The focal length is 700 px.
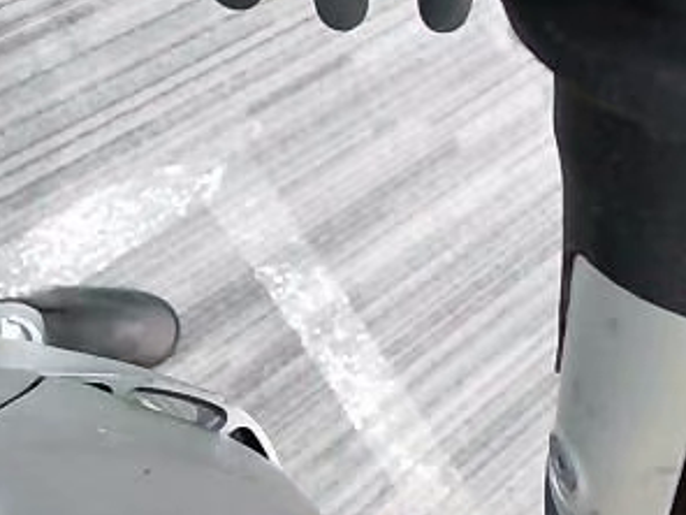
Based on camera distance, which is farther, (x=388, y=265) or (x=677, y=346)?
(x=388, y=265)

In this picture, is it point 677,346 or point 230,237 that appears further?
point 230,237

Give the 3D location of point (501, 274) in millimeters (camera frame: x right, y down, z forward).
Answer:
(148, 15, 637)

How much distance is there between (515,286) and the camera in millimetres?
641

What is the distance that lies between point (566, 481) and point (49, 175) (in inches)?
20.96

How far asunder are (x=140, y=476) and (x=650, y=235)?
115 millimetres

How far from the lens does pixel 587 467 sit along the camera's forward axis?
0.085 m

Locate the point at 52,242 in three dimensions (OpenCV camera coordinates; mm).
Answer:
(-215, -14, 552)

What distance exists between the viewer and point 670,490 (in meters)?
0.078

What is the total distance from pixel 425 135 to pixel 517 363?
0.225 metres

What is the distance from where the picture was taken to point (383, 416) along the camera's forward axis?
0.612 metres

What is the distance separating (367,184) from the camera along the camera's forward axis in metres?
0.607

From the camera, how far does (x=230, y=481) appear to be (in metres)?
0.152

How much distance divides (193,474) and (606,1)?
0.126 m

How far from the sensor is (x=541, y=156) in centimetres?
65.4

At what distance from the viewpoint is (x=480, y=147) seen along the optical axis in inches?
24.91

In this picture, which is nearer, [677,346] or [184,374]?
[677,346]

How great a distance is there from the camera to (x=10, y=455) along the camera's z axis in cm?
15.0

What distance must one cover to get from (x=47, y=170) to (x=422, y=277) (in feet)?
1.023

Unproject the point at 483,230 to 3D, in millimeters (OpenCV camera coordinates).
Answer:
(130, -25, 633)

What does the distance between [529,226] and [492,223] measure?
40mm
